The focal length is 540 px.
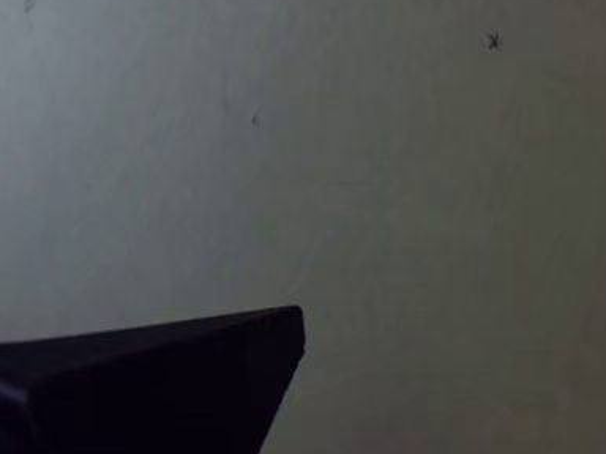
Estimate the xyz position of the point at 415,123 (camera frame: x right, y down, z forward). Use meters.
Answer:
(0.128, -0.119, 0.606)

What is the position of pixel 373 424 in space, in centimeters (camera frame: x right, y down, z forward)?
(7.3, 23.9, 62.3)

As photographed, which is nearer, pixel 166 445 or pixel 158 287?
pixel 166 445

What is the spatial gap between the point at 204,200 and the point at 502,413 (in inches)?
17.59

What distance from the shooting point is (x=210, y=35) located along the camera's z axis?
69.9 centimetres

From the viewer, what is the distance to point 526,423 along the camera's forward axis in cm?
56.2

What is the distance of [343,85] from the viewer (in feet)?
2.09

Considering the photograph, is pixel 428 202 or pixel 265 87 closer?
pixel 428 202

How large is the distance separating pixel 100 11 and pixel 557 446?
0.88 m

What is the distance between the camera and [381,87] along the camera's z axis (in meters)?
0.62

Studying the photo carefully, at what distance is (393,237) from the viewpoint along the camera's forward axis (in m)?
0.61

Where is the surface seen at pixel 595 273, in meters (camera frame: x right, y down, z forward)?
(0.319, 0.056, 0.537)

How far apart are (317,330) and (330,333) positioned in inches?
0.63

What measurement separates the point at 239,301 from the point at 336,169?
20.6 centimetres

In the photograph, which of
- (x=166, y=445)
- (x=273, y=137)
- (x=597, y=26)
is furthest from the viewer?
(x=273, y=137)

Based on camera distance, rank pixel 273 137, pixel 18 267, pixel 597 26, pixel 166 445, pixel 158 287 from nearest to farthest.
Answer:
pixel 166 445 < pixel 597 26 < pixel 273 137 < pixel 158 287 < pixel 18 267

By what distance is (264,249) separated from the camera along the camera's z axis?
2.190 ft

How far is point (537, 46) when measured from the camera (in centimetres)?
55.8

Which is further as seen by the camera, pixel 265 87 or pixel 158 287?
pixel 158 287

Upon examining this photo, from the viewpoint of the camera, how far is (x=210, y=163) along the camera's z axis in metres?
0.69

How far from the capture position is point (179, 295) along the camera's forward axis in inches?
27.94

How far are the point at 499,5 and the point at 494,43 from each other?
0.164ft

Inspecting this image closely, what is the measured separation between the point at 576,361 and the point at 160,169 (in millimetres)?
576
